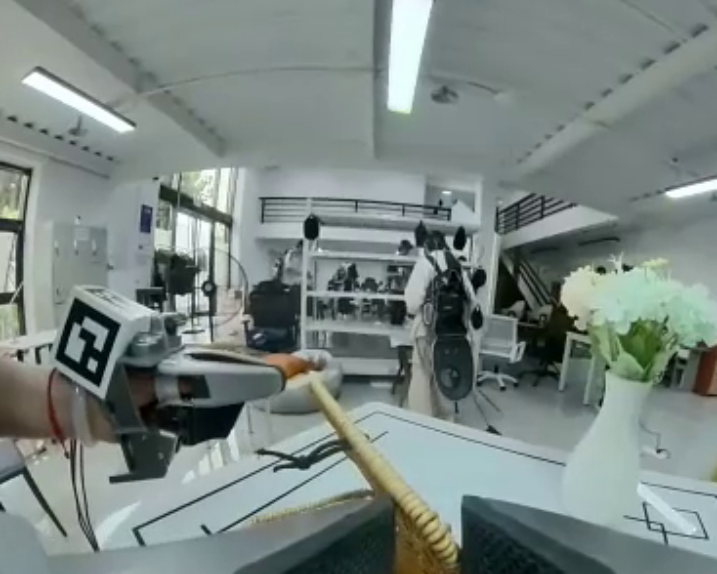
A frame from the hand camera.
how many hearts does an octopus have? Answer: An octopus has three hearts.
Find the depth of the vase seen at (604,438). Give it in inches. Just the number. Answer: 9.3
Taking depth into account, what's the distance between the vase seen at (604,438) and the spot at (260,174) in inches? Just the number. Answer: 378.3
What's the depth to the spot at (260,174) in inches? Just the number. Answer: 340.7
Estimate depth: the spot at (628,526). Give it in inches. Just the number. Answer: 7.7
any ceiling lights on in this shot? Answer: Yes, several are lit.
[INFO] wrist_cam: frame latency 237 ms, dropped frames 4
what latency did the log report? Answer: 237 ms
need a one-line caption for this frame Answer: A marker-tagged gripper device reaches over a white table with a flower vase in a bright, open workspace.
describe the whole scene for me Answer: It's a wide-angle view of a bright, white workspace with shelving, office chairs and a railed upper level in the background. In front is a white table with black line markings, a white vase of pale flowers and a woven item with a long tan handle. On the left, an arm wears a gripper-like device with a black-and-white square marker, and a person stands further back by the shelves.
